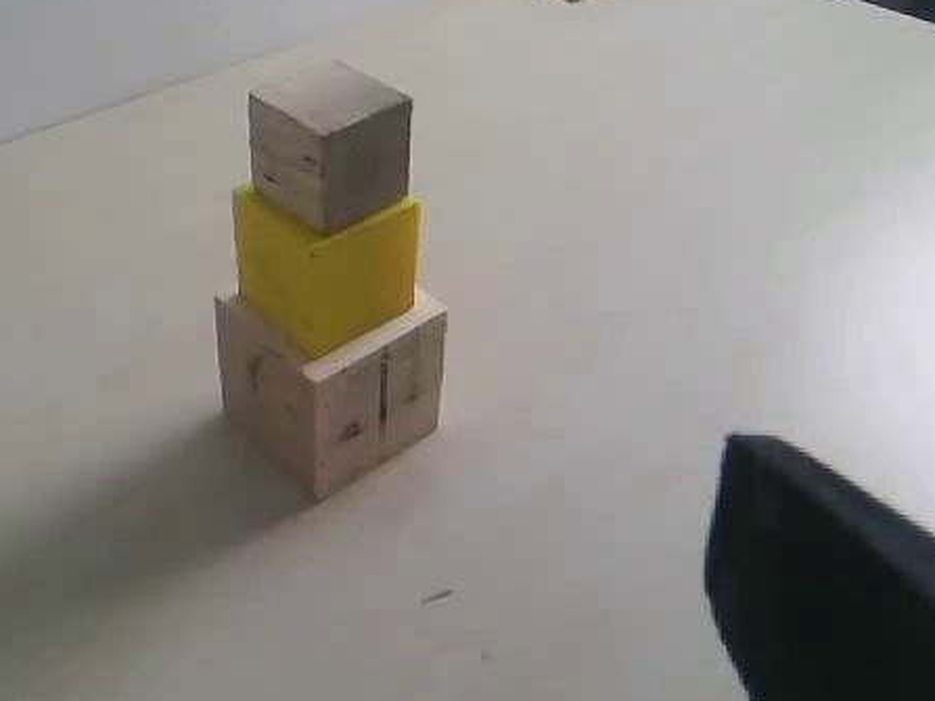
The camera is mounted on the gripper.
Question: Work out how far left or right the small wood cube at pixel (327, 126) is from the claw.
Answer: Left 0.1 centimetres.

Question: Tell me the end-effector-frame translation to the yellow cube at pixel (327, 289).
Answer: Left 0.1 centimetres, down 10.5 centimetres and forward 29.7 centimetres.

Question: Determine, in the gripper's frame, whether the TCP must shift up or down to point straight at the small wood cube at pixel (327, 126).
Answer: Down.

